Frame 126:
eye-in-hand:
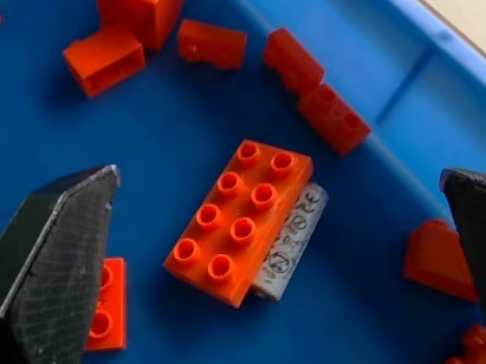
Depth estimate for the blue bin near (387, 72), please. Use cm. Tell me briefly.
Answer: Roughly 17.8 cm.
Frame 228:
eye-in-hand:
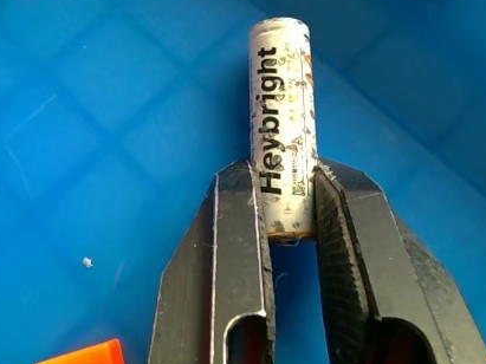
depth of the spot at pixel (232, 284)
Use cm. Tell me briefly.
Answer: Roughly 6.4 cm from the viewpoint.
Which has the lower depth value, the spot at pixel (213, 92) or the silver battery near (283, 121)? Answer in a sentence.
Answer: The silver battery near (283, 121) is nearer the lens.
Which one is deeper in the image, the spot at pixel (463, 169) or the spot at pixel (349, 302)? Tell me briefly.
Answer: Probably the spot at pixel (463, 169).
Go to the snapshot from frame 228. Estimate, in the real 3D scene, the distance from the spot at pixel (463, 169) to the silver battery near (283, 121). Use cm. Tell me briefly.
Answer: 4.9 cm
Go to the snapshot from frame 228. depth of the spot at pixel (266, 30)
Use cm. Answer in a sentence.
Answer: The depth is 10.2 cm.
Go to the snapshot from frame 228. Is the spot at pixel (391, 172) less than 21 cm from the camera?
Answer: yes
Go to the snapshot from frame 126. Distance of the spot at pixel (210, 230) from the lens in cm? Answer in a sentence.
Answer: It's roughly 16.5 cm from the lens.
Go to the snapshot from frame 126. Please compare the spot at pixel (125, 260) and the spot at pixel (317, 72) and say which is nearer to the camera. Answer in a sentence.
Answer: The spot at pixel (125, 260) is closest.
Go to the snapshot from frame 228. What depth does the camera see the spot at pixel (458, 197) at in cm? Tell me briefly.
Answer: Depth: 11.5 cm.
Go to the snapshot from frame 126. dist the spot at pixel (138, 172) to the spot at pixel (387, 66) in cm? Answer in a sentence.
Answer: It comes to 10.3 cm.
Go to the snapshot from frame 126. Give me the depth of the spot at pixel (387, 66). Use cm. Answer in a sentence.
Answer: It's 17.7 cm away.
